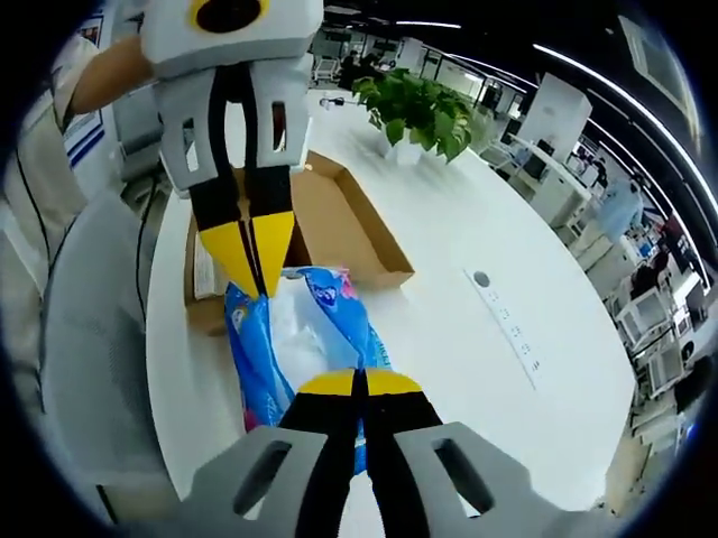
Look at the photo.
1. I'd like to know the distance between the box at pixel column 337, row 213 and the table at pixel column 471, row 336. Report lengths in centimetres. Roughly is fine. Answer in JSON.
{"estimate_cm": 31}
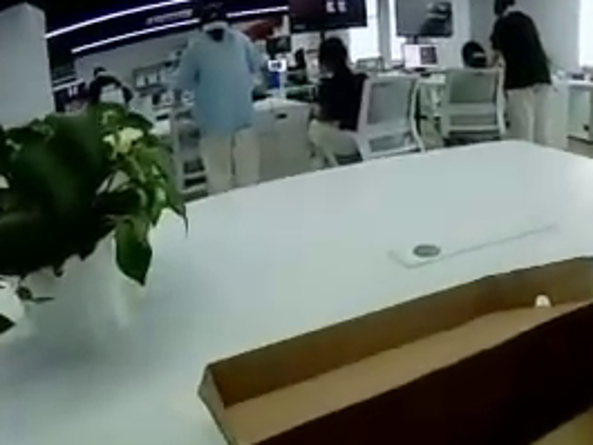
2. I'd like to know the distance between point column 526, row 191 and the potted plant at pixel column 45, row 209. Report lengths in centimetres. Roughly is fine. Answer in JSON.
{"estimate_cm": 82}
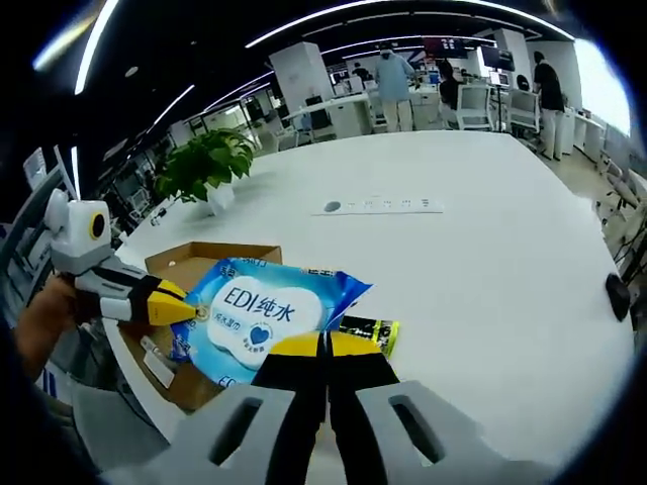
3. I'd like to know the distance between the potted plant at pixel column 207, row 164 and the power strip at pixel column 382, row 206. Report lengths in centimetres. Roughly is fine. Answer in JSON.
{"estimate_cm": 54}
